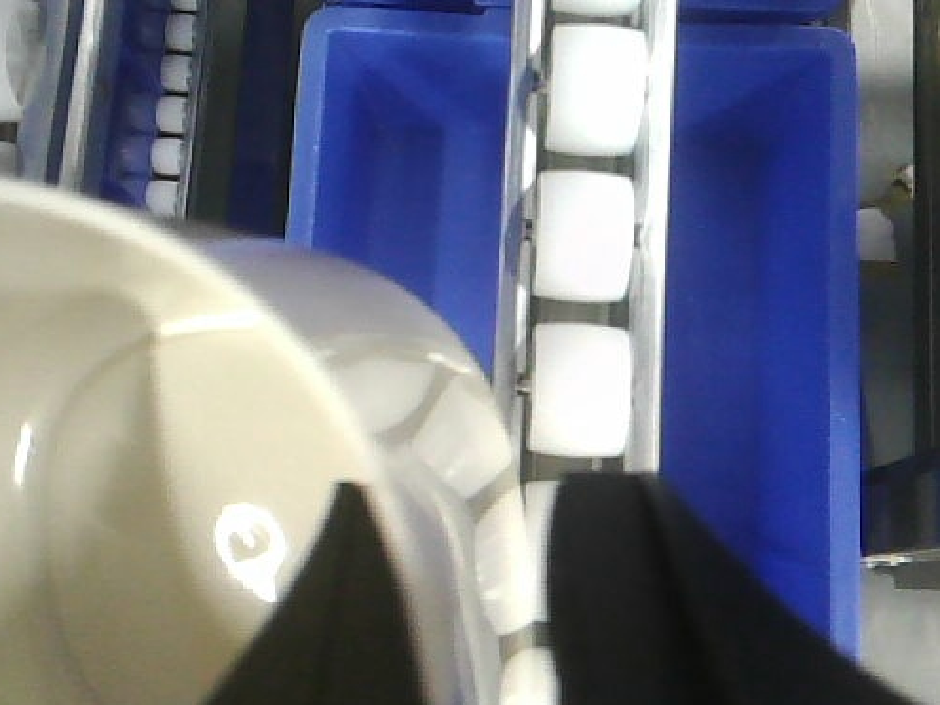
For the white foam block at (599, 61), the width is 2.2 cm.
Ranking the white foam block at (599, 61) and the blue crate at (401, 128) by depth, the farther comes out as the blue crate.
